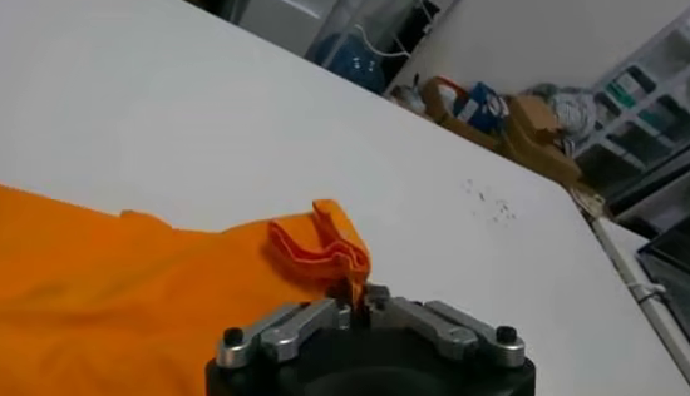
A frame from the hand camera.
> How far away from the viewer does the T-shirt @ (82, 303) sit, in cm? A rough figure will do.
That's 23 centimeters.
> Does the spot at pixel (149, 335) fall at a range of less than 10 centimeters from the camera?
No.
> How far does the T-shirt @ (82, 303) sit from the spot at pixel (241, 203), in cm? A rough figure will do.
Roughly 16 centimeters.
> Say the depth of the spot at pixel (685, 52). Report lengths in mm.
Maybe 2334 millimeters.
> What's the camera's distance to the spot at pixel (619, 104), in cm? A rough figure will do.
235 centimeters, roughly.
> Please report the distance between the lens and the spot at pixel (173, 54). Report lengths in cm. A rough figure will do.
Close to 44 centimeters.
